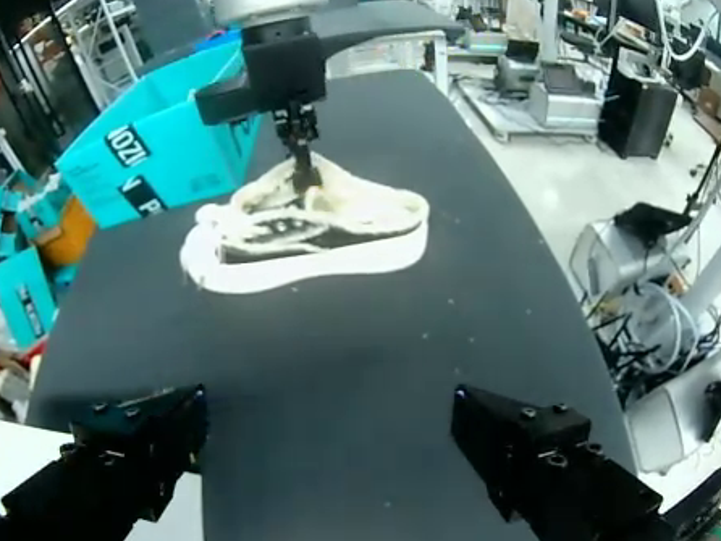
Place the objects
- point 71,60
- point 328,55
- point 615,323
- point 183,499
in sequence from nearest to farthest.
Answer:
point 183,499 → point 615,323 → point 328,55 → point 71,60

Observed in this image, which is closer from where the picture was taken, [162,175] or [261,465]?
[261,465]

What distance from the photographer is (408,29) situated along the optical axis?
109.0 cm

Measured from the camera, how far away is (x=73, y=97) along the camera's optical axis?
219.1 cm

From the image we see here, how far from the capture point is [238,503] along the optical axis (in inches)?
8.53

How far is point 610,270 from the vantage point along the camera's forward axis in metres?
0.839

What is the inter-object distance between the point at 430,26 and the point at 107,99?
3401 millimetres

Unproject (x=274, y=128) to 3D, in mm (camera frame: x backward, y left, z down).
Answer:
(-586, 157, -267)

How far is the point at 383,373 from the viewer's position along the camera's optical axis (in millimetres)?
281

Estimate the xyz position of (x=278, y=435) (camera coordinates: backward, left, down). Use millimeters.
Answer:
(-254, 65, 137)

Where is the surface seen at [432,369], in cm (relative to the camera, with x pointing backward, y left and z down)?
(-27.8, -6.2, 8.3)

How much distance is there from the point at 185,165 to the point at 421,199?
323mm

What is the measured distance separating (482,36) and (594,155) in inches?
61.95

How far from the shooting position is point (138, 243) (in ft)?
1.425

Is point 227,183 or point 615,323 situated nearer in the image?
point 227,183

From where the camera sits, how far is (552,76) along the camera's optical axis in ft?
4.834

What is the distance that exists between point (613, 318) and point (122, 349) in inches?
46.60

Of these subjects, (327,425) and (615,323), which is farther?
(615,323)

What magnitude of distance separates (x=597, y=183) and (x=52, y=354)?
2.135m

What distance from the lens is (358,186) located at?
0.345 m

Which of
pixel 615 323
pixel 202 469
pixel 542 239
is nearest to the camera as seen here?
pixel 202 469

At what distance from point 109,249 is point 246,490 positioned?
43.4 centimetres

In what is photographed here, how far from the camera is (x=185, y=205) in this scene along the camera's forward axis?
471 mm
